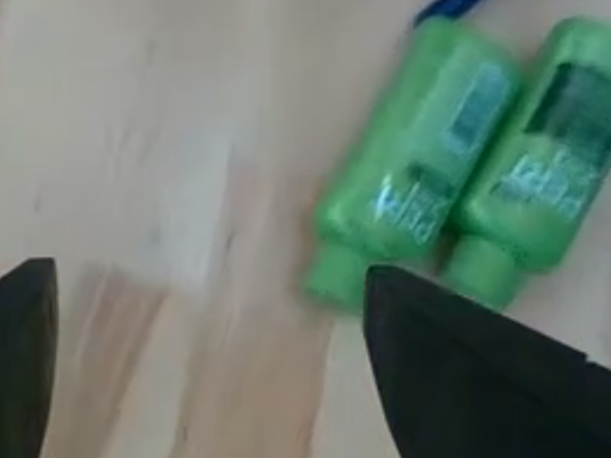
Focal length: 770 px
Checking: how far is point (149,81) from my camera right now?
25.2 cm.
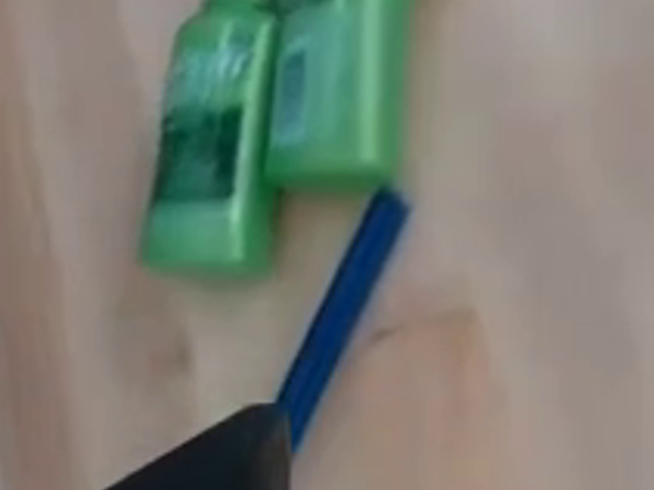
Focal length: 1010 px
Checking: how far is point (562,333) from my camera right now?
26.3 cm.
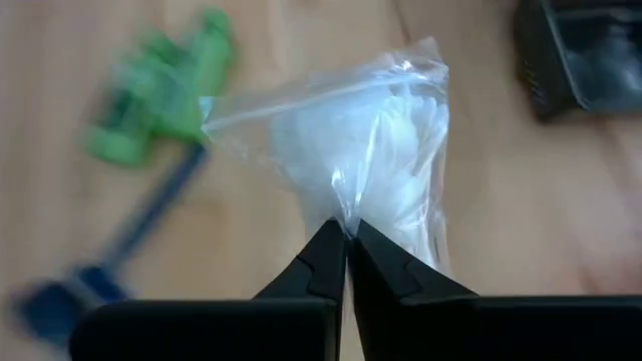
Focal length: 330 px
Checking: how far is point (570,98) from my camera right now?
17.4 cm.
